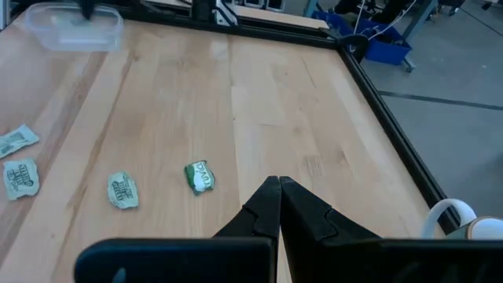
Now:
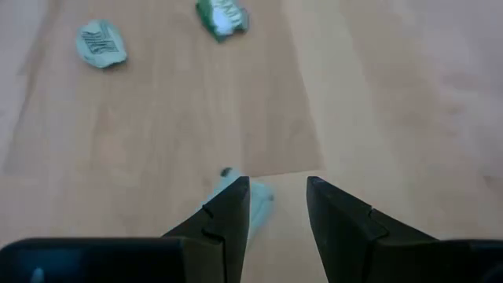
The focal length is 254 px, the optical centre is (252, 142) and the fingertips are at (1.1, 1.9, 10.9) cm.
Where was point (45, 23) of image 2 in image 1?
[87, 170]
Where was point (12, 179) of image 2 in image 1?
out of view
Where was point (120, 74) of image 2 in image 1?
[133, 214]
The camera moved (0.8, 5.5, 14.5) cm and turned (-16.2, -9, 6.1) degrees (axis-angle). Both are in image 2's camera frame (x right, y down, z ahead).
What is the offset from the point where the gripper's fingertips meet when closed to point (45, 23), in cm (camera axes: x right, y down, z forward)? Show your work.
Same point in image 1: (87, 170)
Lens distortion: small
With the camera's turn undone = (87, 170) rotated by (16.2, 9, -6.1) degrees = (139, 112)
Shift in x = 139 - 45 = 94 px
Pixels from centre = 139 - 252 = -113 px
Depth = (focal length × move right - pixels from centre × move ahead) / shift = (254 × 0.8 - (-113) × 14.5) / 94 = (203.2 - (-1638.5)) / 94 = 1841.7 / 94 = 19.6 cm
Right of the camera ≈ -16.1 cm
Down from the camera ≈ -9.3 cm
From the fingertips = (right, down, depth) - fingertips = (-16.1, -9.3, 19.6) - (1.1, 1.9, 10.9) = (-17.2, -11.2, 8.7) cm
Would closing now pinch that exact spot? no
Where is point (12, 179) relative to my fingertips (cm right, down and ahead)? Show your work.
Same point in image 1: out of view, so can't triangulate
Estimated depth ≈ 14.3 cm
Right of the camera ≈ -13.7 cm
Down from the camera ≈ 2.1 cm
From the fingertips = (right, down, depth) - fingertips = (-13.7, 2.1, 14.3) - (1.1, 1.9, 10.9) = (-14.8, 0.2, 3.4) cm
Would closing now pinch that exact spot? no
